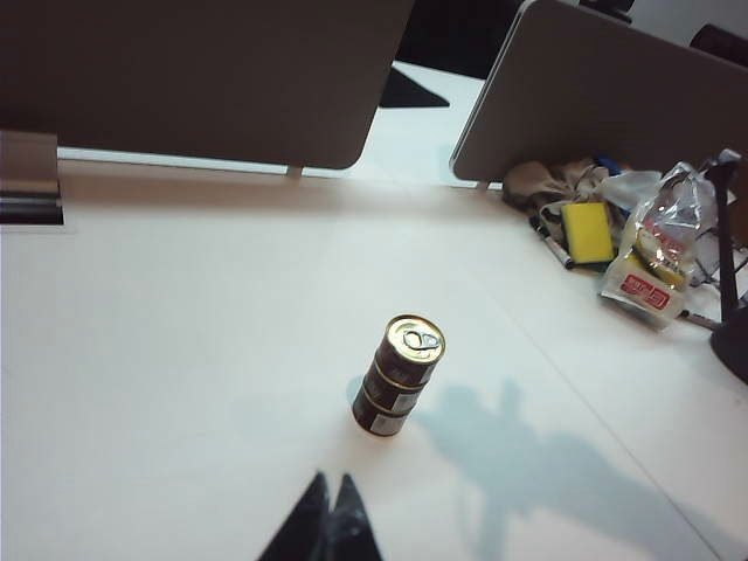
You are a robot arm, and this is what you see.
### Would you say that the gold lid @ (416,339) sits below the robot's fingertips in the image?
No.

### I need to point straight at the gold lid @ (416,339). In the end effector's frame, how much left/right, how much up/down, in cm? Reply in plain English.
Move the gripper 3.4 cm to the right and 18.4 cm down.

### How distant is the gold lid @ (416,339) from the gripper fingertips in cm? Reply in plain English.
Approximately 36.2 cm.

